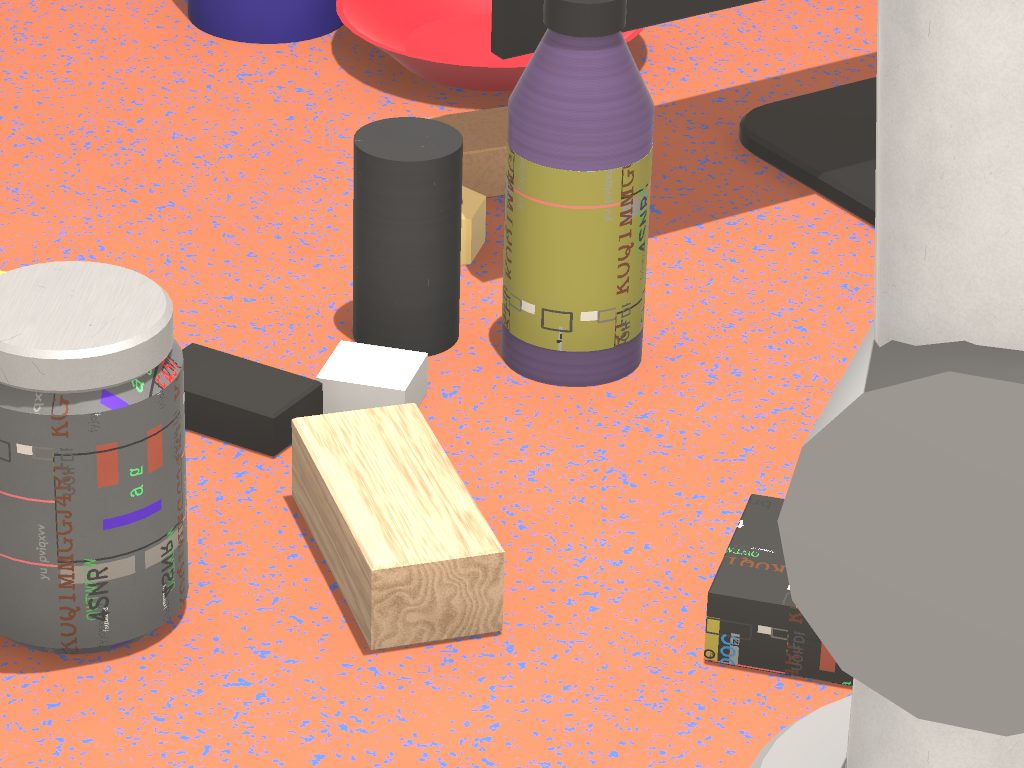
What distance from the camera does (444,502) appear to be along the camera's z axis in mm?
1094

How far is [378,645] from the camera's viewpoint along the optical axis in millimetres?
1071

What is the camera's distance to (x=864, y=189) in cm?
137.7

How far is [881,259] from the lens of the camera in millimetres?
854

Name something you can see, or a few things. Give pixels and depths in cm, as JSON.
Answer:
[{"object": "cylinder", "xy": [407, 234], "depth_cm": 122.9}, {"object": "block", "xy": [397, 526], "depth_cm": 107.9}]

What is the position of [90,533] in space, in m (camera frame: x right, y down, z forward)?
(-0.133, 0.047, 1.039)

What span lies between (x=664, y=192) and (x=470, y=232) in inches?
4.36

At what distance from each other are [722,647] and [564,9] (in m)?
0.252

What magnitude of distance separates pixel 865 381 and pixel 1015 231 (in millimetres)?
56

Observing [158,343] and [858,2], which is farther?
[858,2]

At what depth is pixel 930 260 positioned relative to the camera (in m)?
0.834

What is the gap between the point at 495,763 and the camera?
1.018 metres

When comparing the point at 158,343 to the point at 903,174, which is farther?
the point at 158,343

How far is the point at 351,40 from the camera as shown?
1532 mm

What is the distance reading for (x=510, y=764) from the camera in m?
1.018

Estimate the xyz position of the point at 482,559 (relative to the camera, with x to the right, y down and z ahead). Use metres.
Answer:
(-0.010, 0.057, 1.068)

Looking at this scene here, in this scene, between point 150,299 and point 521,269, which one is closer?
point 150,299

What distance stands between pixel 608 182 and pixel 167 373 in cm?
22.6
